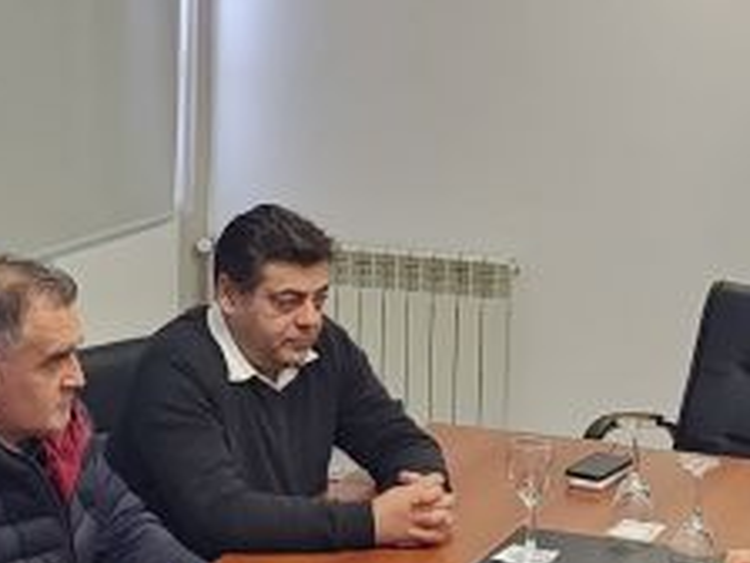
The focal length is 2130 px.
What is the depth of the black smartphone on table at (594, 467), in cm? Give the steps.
Endpoints: (568, 485), (630, 454)
Actual span ≈ 13.6 cm
Span in pixels = √((630 − 568)² + (485 − 454)²) = 69 px
Depth = focal length × actual span ÷ span in pixels = 2130 × 13.6 ÷ 69 = 419.8 cm
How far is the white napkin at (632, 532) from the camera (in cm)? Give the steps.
Endpoints: (609, 527), (663, 533)
Actual span ≈ 9.7 cm
Span in pixels = √((663 − 609)² + (533 − 527)²) = 54 px
Depth = focal length × actual span ÷ span in pixels = 2130 × 9.7 ÷ 54 = 382.6 cm
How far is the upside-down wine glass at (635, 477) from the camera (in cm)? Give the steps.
Endpoints: (635, 414), (634, 521)
Actual span ≈ 19.8 cm
Span in pixels = √((635 − 634)² + (521 − 414)²) = 107 px
Depth = focal length × actual span ÷ span in pixels = 2130 × 19.8 ÷ 107 = 394.1 cm
